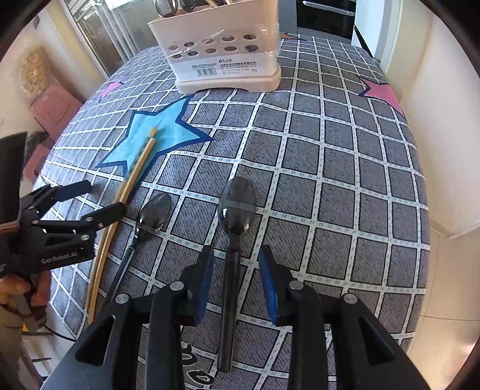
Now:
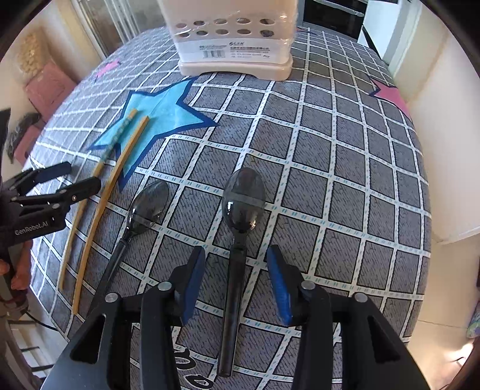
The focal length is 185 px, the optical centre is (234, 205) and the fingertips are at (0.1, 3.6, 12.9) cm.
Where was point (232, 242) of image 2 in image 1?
[228, 244]
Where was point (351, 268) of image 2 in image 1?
[343, 264]
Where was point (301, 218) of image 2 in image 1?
[291, 220]
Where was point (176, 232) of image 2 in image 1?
[178, 237]
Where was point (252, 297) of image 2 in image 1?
[247, 294]
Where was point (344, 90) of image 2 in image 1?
[333, 93]
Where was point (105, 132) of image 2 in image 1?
[112, 150]
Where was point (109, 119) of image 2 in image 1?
[115, 138]
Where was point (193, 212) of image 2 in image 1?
[193, 219]
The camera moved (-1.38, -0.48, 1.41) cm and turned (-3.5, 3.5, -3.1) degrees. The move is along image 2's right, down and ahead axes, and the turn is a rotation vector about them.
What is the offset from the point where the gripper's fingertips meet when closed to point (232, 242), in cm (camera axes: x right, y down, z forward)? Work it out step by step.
Match in image 1: (228, 244)
Lens distortion: small
Corrected for the turn = (228, 244) rotated by (3.5, -3.5, 3.1) degrees = (215, 232)
Shift in x = 215 − 232 = -17 px
Pixels from centre = 215 − 234 = -19 px
Depth = (focal length × move right − pixels from centre × move ahead) ÷ shift = (185 × (-1.38) − (-19) × 1.41) ÷ (-17) = (-255.3 − (-26.79)) ÷ (-17) = -228.51 ÷ (-17) = 13.4 cm
Right of the camera = (x − centre x) × depth ÷ focal length = (232 − 234) × 13.4 ÷ 185 = -0.1 cm
Down from the camera = (y − centre y) × depth ÷ focal length = (242 − 205) × 13.4 ÷ 185 = 2.7 cm
Offset = (right, down, depth) − fingertips = (-0.1, 2.7, 13.4) − (0.1, 3.6, 12.9) = (-0.2, -0.9, 0.5) cm
Between the fingers? maybe
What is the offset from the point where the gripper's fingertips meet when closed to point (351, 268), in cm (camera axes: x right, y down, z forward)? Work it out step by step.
Match in image 1: (343, 264)
Lens distortion: too large to triangulate
Depth by eye ≈ 11.5 cm
Right of the camera ≈ 8.9 cm
Down from the camera ≈ 4.8 cm
Offset = (right, down, depth) − fingertips = (8.9, 4.8, 11.5) − (0.1, 3.6, 12.9) = (8.8, 1.2, -1.4) cm
Between the fingers? no
